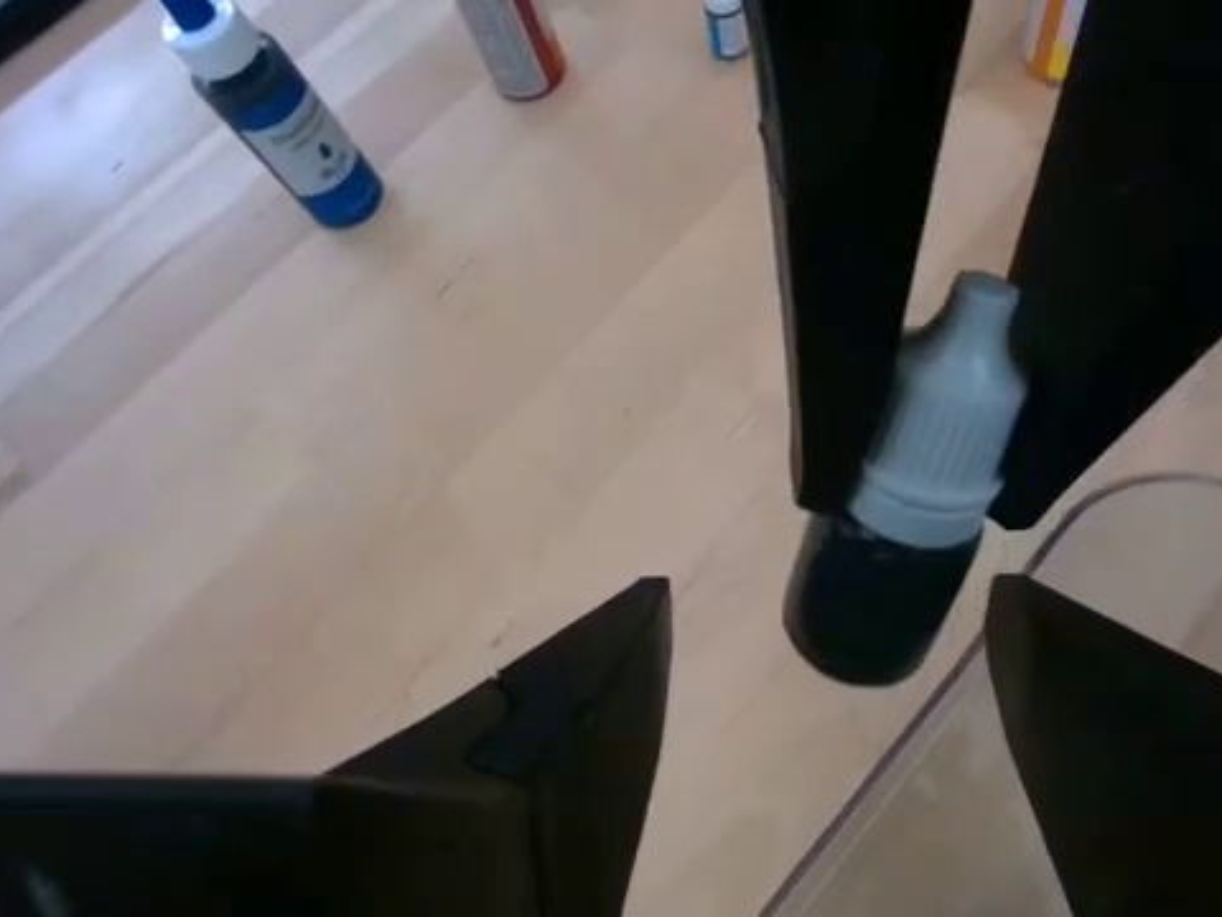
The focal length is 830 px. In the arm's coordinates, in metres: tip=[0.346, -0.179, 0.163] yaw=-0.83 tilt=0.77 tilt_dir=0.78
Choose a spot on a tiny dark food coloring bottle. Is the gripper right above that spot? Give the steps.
Tiny dark food coloring bottle: pixel (874, 599)
Going straight down, the gripper lands at: (804, 610)
Error right in the picture ~ 0.006 m
Error up in the picture ~ -0.005 m
Picture right, in the arm's axes = (cos(yaw), sin(yaw)) = (cos(-0.83), sin(-0.83)) = (0.675, -0.738)
Picture up, in the arm's axes = (-sin(yaw), cos(yaw)) = (0.738, 0.675)
Move = error right * picture right + error up * picture up = 0.006 * (0.675, -0.738) + (-0.005) * (0.738, 0.675) = (0.000, -0.008) m
Goal = tip + move = (0.346, -0.179) + (0.000, -0.008) = (0.346, -0.187) m
Distance to move = sqrt(0.000**2 + (-0.008)**2) = 0.008 m
Lined up (within 0.02 m)? 0.008 < 0.02, so yes
